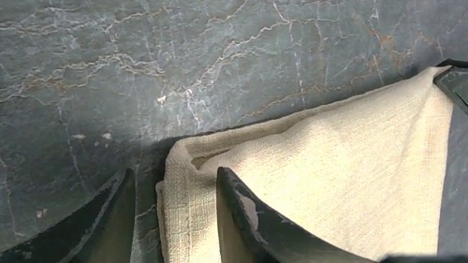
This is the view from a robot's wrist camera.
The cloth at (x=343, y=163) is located 11.3 centimetres from the end effector's fingertips.
